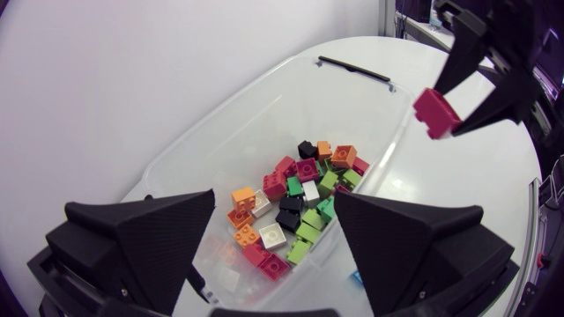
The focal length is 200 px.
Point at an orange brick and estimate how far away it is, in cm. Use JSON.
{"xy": [243, 195], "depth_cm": 28.2}
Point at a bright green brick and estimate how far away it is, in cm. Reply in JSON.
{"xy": [300, 246], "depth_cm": 24.2}
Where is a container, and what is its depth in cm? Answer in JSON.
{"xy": [314, 102], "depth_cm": 31.6}
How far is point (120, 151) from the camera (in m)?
0.366
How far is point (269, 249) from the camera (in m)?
0.259
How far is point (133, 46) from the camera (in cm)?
29.9
